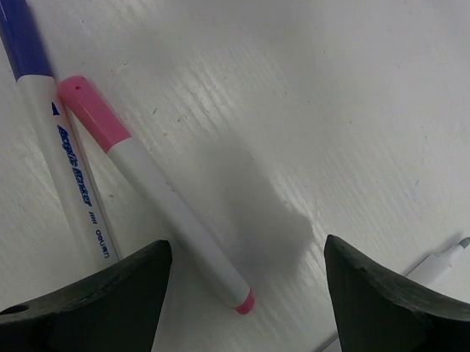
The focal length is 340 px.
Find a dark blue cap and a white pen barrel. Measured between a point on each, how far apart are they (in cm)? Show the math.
Dark blue cap: at (14, 20), depth: about 12.1 cm
White pen barrel: at (130, 157), depth: about 14.0 cm
Gap across the image: about 5.9 cm
Depth gap = 14.0 - 12.1 = 1.9 cm
Total distance = sqrt(gap across the image^2 + depth gap^2) = sqrt(5.9^2 + 1.9^2) = 6.2 cm
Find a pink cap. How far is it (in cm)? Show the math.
Location: (78, 92)
Edges: (81, 121), (105, 101)
Apparent size = sqrt((105 - 81)^2 + (121 - 101)^2) = 31 px
Actual size: about 1.2 cm
Depth = focal length * actual size / apparent size = 340 * 1.2 / 31 = 13.2 cm
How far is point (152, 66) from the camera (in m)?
0.139
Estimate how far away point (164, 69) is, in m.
0.140
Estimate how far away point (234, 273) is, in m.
0.156
